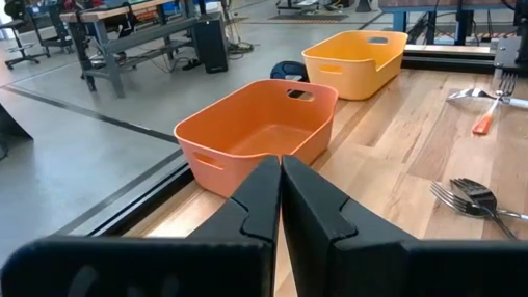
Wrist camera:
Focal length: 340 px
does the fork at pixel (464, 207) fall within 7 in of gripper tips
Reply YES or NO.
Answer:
NO
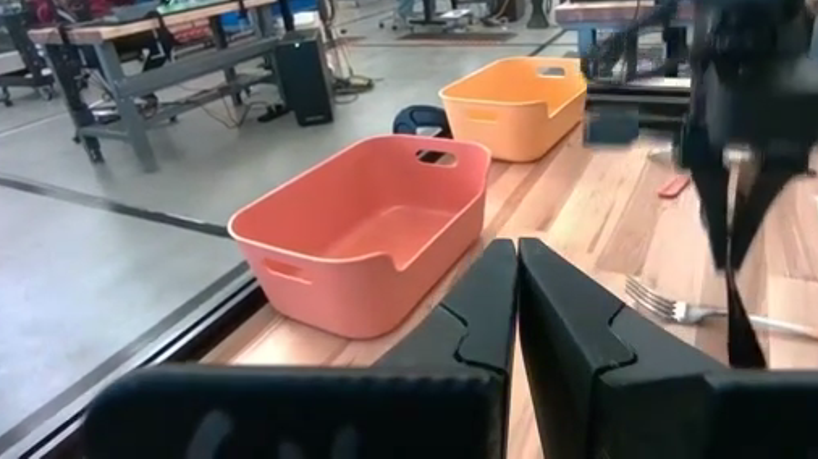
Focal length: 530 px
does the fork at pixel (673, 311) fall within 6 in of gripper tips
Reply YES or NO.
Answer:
NO
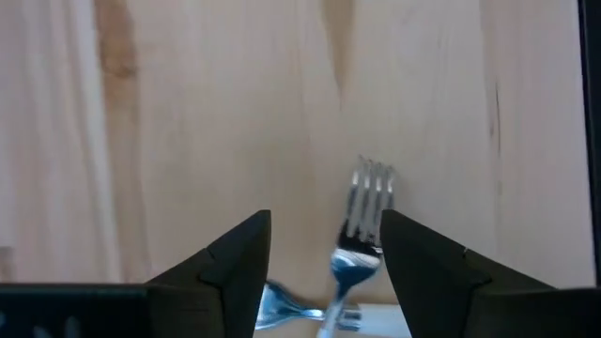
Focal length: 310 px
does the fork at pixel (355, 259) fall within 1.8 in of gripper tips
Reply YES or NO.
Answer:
YES
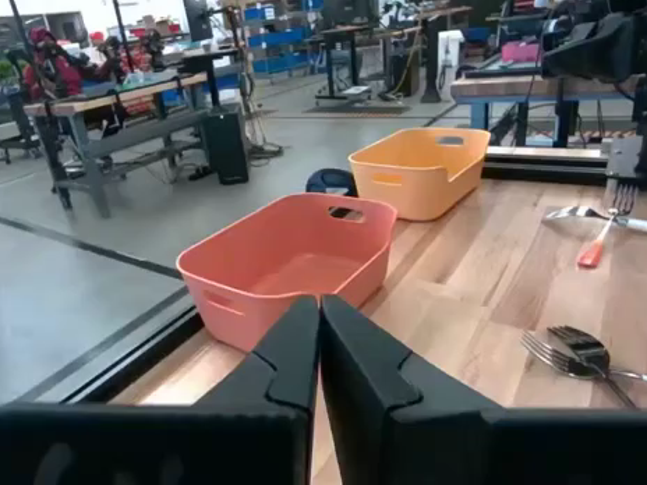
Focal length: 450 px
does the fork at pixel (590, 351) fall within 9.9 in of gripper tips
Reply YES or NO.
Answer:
NO
